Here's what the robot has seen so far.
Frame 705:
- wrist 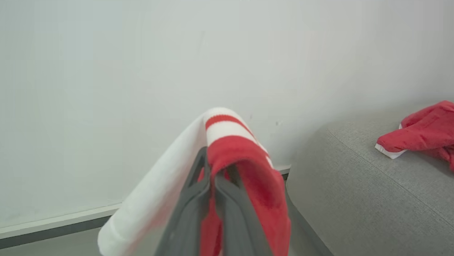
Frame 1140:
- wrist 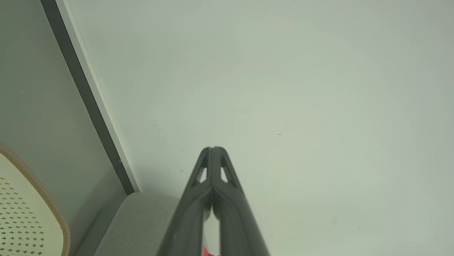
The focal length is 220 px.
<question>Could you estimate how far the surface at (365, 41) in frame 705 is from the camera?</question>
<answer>24.8 inches</answer>
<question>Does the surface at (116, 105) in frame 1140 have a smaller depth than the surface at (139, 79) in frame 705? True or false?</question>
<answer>False</answer>
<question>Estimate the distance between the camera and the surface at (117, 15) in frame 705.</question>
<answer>14.2 inches</answer>
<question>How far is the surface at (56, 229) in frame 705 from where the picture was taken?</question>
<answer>19.6 inches</answer>
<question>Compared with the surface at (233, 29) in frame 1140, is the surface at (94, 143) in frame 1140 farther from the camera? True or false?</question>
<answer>True</answer>
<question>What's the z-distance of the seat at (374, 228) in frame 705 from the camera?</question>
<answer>15.5 inches</answer>
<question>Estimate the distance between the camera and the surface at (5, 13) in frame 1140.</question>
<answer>17.4 inches</answer>
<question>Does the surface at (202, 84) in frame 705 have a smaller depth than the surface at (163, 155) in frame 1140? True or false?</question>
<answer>True</answer>
